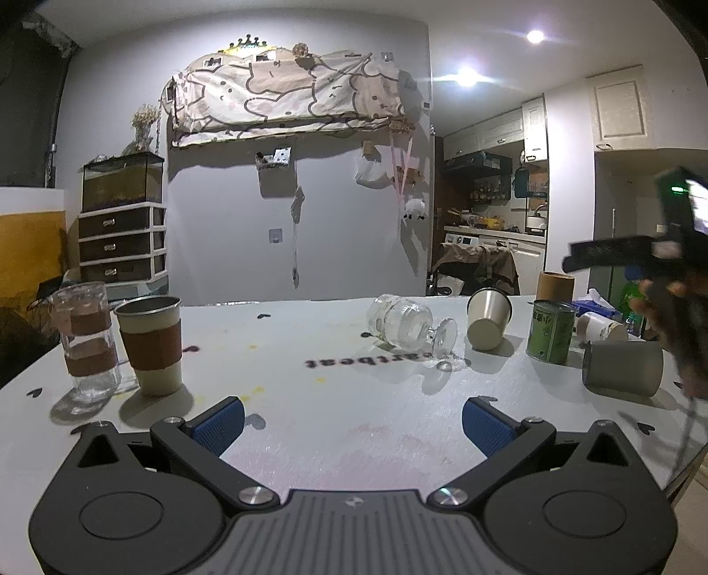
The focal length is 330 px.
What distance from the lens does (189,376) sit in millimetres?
385

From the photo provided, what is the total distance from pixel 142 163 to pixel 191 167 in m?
0.233

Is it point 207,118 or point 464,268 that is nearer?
point 207,118

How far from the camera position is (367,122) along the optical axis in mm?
1155

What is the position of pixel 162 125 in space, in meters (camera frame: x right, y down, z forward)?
(-0.789, -0.814, 1.015)

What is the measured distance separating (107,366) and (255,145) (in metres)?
1.113

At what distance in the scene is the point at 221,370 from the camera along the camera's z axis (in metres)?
0.404

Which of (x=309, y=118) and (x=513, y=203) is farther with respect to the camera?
(x=513, y=203)

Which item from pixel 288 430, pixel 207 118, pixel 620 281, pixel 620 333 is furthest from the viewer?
pixel 620 281

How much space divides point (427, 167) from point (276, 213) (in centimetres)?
66.6

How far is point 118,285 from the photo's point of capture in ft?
3.093

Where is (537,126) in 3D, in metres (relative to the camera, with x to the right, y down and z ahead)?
(1.299, -1.382, 1.748)

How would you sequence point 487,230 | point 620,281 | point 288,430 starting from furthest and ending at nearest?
1. point 487,230
2. point 620,281
3. point 288,430

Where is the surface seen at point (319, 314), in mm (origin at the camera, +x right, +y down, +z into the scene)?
(-66, -16, 652)

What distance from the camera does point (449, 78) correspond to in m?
1.680

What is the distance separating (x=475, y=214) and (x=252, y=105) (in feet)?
9.593

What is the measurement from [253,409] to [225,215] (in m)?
1.095

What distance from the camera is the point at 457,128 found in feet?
9.057

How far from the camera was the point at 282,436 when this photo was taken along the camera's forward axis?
11.17 inches

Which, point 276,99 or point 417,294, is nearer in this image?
point 276,99

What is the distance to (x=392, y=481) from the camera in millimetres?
232

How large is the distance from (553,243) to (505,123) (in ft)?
3.804

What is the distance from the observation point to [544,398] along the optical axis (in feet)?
1.115
